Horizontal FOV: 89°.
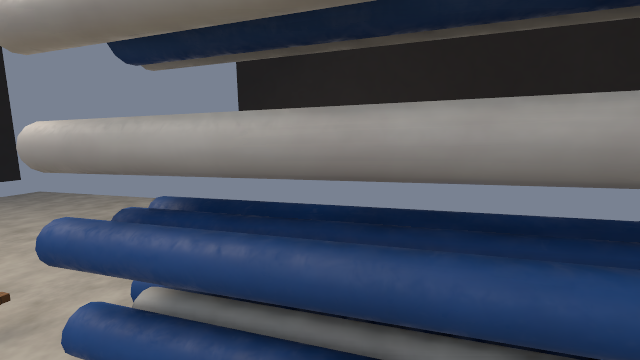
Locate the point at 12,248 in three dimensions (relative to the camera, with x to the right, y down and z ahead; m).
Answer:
(-2.429, 0.541, 2.580)

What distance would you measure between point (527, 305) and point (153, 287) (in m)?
0.857

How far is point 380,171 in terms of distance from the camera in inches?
18.49

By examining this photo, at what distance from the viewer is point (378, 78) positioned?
6314 millimetres

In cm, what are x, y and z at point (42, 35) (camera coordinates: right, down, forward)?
(-52.9, -27.6, 62.3)

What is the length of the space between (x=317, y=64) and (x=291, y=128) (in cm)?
659.1

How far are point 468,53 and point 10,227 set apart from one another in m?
6.760

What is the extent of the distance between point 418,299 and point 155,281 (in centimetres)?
48.2

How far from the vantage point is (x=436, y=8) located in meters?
0.526

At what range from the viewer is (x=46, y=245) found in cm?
70.0

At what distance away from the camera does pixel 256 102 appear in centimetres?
725.4

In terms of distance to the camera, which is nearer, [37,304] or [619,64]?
[37,304]

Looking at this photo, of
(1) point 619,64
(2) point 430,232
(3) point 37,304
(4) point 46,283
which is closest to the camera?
(2) point 430,232

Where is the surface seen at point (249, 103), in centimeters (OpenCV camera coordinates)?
(-157.9, -171.3, 731.6)

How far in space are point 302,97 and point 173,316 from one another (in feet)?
21.212

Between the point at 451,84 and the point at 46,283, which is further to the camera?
the point at 451,84

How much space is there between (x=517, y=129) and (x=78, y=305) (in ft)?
6.783

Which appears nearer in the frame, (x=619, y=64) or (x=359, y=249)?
(x=359, y=249)

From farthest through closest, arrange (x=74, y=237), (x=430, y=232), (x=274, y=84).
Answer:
(x=274, y=84) → (x=74, y=237) → (x=430, y=232)

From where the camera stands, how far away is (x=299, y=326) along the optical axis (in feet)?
2.278

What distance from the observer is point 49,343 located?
1.359 meters

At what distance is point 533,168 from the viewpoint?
40.1 centimetres

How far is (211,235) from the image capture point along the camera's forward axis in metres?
0.601
